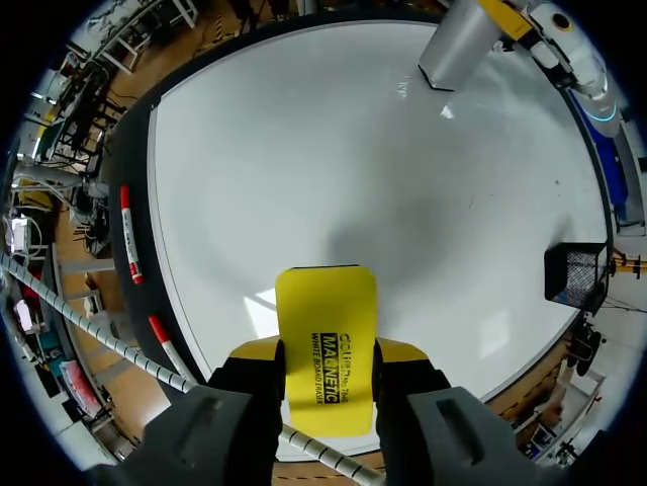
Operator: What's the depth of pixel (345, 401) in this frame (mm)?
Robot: Around 89 mm.
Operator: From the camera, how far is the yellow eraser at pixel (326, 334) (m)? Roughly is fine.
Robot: Somewhere near 0.09 m.
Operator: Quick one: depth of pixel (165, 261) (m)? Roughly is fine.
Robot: 0.19 m.
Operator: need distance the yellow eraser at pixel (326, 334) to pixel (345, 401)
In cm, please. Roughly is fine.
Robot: About 4 cm.
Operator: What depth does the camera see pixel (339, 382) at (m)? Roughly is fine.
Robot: 0.09 m or so.
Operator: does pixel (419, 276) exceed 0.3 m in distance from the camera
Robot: No
